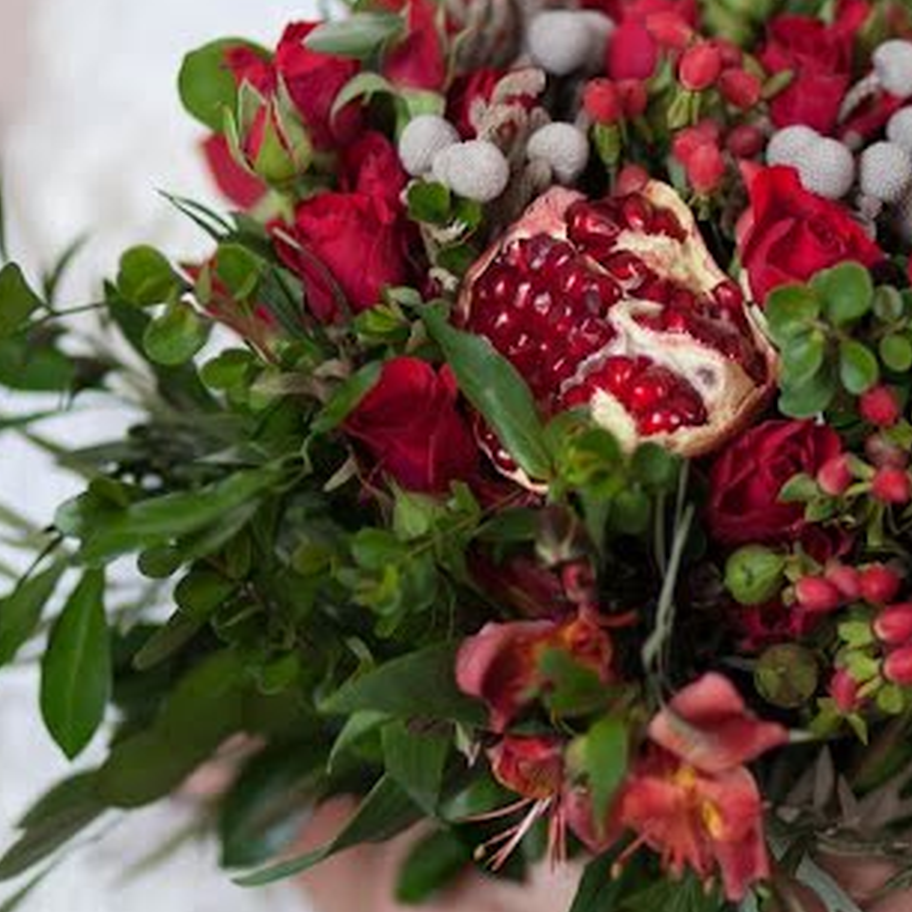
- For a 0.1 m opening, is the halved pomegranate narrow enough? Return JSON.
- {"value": true}
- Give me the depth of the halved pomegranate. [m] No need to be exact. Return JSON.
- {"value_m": 0.66}
